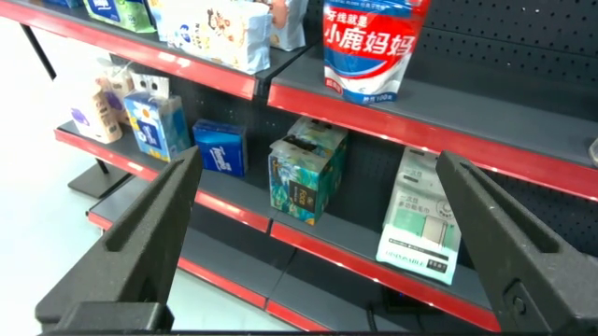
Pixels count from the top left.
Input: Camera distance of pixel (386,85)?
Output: around 48.8 cm
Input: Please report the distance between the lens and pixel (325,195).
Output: around 78.3 cm
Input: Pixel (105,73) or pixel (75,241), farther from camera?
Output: pixel (75,241)
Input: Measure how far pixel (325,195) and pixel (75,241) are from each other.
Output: around 105.1 cm
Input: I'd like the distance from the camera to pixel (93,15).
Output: around 66.6 cm
